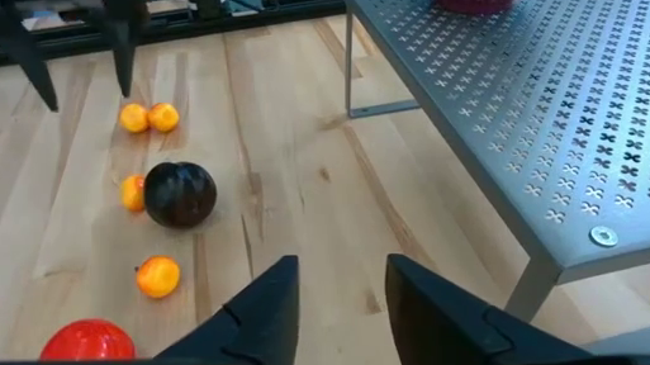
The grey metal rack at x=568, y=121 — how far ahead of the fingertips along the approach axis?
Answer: 12.4 centimetres
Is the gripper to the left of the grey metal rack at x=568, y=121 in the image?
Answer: yes
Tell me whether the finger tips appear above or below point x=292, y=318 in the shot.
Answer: above
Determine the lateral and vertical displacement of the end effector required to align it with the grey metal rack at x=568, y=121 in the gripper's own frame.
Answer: right: 12.7 centimetres and up: 2.3 centimetres
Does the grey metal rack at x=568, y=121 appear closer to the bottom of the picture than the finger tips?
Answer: no
